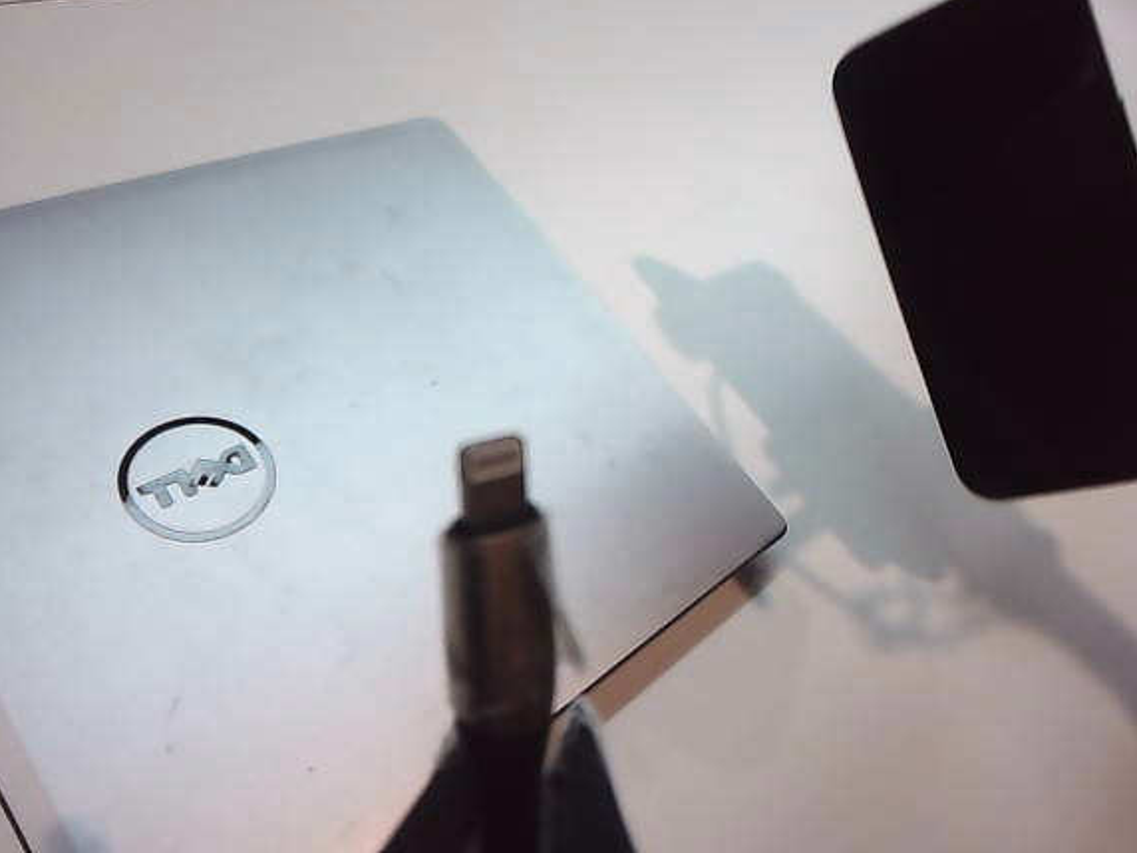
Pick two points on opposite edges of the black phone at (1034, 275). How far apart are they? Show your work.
Real size ≈ 15.7 cm
Opposite edges: (944, 3), (1104, 482)
Size in the image = sqrt((1104 - 944)^2 + (482 - 3)^2) = 505 px
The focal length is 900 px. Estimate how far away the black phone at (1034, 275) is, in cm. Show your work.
Depth = focal length * real size / size in the image = 900 * 15.7 / 505 = 28.0 cm
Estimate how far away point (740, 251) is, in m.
0.44
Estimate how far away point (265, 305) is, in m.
0.30
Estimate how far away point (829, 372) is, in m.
0.41
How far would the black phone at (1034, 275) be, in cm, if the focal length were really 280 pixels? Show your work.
Depth = focal length * real size / size in the image = 280 * 15.7 / 505 = 8.7 cm
